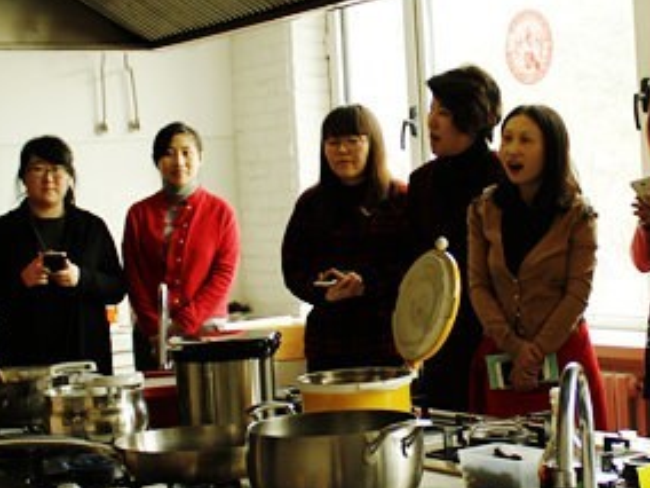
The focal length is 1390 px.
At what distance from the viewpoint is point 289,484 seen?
1.95 metres

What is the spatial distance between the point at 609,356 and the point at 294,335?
1700 millimetres

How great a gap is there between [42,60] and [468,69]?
3123mm

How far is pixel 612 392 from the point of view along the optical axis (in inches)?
188

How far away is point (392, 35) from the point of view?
664 cm

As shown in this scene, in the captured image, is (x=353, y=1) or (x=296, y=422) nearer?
(x=296, y=422)

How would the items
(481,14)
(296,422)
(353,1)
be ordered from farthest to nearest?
1. (481,14)
2. (353,1)
3. (296,422)

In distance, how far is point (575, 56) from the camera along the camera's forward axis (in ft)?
17.9

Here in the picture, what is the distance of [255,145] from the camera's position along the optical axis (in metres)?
7.15

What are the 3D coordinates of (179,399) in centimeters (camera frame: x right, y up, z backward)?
(-27, -29, -264)

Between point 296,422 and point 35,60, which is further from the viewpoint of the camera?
point 35,60

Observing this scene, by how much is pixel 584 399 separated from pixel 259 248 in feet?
17.9

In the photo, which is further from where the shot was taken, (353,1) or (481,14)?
(481,14)

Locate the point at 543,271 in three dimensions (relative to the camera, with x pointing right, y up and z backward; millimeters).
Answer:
(581, -73, -3672)

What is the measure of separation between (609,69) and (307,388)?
10.5 feet

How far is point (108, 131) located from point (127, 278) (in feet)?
5.90

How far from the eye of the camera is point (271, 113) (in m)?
7.03

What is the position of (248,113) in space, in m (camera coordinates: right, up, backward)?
(-0.39, 0.67, -7.15)

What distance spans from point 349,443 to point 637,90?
11.5 ft

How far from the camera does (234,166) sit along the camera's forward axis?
7.26m

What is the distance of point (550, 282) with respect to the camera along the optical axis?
367 centimetres

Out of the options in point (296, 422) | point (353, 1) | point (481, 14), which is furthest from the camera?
point (481, 14)

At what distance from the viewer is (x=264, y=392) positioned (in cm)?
265
